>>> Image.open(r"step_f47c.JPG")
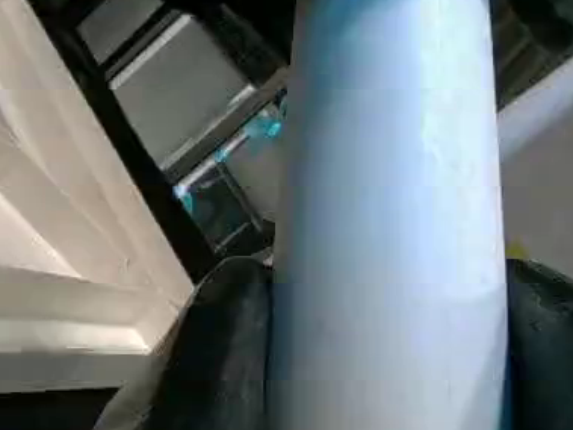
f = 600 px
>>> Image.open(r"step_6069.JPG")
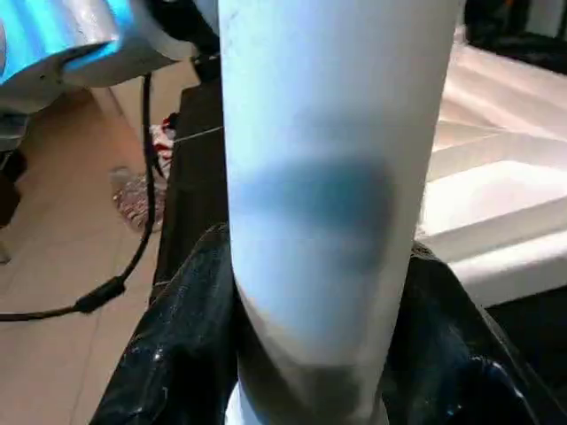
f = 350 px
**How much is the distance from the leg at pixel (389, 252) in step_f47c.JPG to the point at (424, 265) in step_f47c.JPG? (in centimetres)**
Close to 0.5 cm.

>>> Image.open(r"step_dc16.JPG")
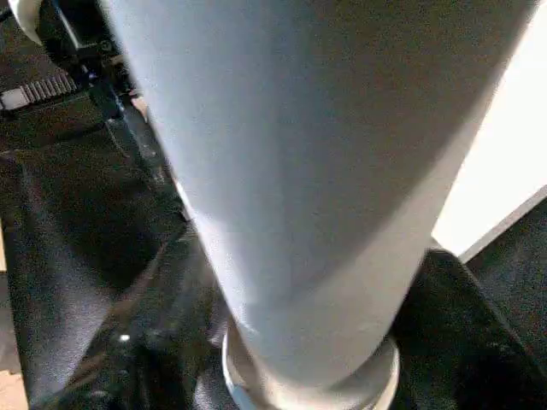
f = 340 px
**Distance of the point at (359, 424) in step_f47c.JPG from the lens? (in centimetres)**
I'd say 7.5 cm.

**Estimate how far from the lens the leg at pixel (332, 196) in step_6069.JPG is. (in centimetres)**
Depth: 5.8 cm.

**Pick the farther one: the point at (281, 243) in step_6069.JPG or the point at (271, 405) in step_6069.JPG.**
The point at (271, 405) in step_6069.JPG is the more distant one.

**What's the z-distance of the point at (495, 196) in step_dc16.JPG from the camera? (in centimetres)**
Somewhere near 19.8 cm.

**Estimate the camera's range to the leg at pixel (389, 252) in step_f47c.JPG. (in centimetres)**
The depth is 8.3 cm.

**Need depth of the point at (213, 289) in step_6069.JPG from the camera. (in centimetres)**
Roughly 7.2 cm.

